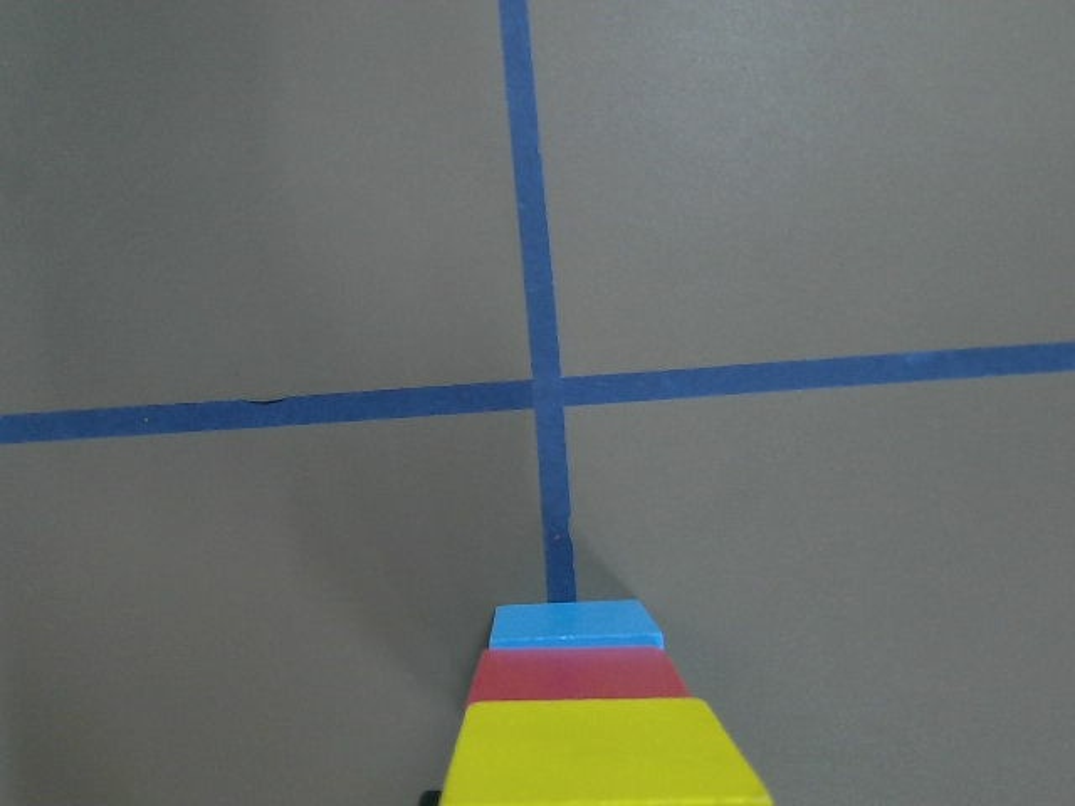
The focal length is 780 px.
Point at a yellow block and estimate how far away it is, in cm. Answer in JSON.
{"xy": [524, 751], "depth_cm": 15.0}
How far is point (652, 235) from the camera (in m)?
0.27
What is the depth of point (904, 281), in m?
0.27
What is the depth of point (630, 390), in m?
0.27
